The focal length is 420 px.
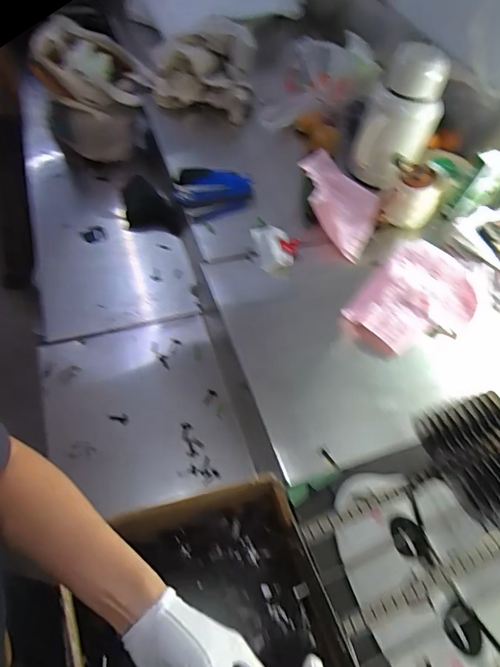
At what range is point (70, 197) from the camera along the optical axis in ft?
3.409

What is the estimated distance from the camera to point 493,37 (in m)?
1.004

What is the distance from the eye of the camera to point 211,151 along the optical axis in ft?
3.504

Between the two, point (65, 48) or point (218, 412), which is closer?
point (218, 412)

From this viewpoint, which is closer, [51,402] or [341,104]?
[51,402]

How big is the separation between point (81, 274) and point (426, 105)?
72.7 centimetres

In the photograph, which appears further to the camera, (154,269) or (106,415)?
(154,269)

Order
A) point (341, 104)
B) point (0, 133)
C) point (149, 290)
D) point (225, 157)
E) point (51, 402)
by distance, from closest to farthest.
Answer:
1. point (51, 402)
2. point (149, 290)
3. point (341, 104)
4. point (225, 157)
5. point (0, 133)

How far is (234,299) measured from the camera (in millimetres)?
846

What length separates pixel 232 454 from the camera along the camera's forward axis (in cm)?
67.1

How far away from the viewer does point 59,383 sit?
2.351ft

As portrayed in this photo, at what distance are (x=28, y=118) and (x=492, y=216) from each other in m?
1.153

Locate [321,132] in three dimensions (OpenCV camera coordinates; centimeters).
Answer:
(15.5, -43.5, 91.7)

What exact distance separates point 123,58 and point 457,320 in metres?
1.006

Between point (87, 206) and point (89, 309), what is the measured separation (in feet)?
1.158

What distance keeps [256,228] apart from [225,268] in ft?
0.308

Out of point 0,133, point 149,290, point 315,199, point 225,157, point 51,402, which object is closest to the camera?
point 51,402

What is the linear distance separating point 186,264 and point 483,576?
72.0 centimetres

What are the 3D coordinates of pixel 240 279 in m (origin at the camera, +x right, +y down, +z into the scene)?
(-0.018, -0.103, 0.801)

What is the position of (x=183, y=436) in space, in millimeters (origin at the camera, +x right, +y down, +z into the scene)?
(-107, 168, 685)

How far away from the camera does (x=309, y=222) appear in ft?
2.773

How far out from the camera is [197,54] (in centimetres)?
100.2

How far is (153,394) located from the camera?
0.723 metres
